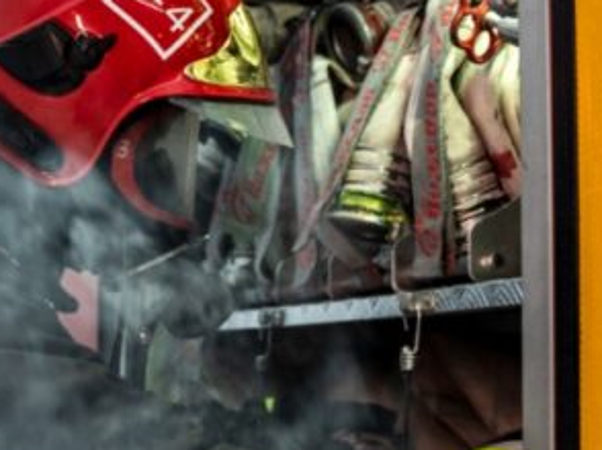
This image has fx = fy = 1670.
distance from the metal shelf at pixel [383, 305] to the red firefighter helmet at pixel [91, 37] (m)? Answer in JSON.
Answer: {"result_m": 0.40}
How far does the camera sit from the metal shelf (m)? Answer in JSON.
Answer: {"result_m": 1.69}
